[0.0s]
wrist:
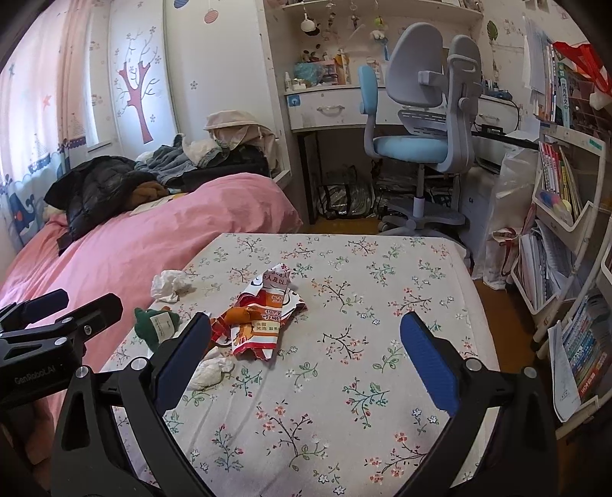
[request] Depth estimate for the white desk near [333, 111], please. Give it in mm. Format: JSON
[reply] {"estimate_mm": 964}
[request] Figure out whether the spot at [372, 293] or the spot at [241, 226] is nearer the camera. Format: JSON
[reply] {"estimate": "spot at [372, 293]"}
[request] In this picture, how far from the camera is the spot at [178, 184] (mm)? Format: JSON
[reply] {"estimate_mm": 836}
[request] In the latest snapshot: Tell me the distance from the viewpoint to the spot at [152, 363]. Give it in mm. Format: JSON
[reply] {"estimate_mm": 66}
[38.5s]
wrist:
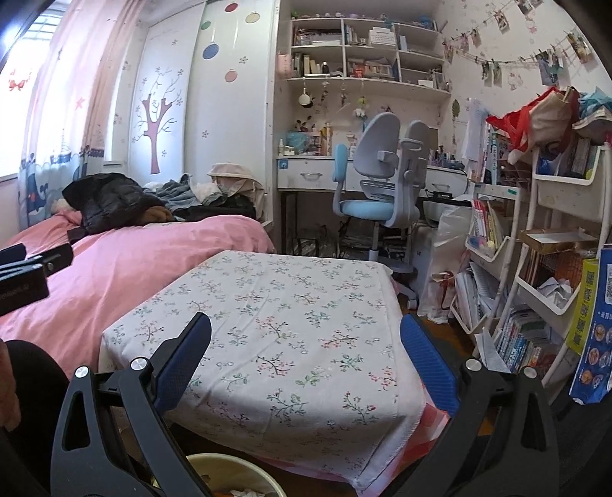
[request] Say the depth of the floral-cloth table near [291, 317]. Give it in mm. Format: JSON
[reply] {"estimate_mm": 398}
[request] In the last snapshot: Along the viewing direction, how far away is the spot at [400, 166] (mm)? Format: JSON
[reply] {"estimate_mm": 866}
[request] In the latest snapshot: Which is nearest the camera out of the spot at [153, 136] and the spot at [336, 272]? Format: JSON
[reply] {"estimate": "spot at [336, 272]"}
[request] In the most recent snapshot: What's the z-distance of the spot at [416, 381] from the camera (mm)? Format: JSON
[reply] {"estimate_mm": 235}
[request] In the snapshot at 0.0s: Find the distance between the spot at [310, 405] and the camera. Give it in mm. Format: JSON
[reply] {"estimate_mm": 190}
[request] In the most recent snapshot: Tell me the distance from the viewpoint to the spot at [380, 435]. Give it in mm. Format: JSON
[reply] {"estimate_mm": 203}
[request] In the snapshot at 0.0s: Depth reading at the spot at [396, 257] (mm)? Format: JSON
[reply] {"estimate_mm": 365}
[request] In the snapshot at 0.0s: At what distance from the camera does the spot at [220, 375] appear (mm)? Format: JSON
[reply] {"estimate_mm": 223}
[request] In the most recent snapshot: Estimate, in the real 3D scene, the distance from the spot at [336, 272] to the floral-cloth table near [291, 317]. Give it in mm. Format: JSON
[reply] {"estimate_mm": 226}
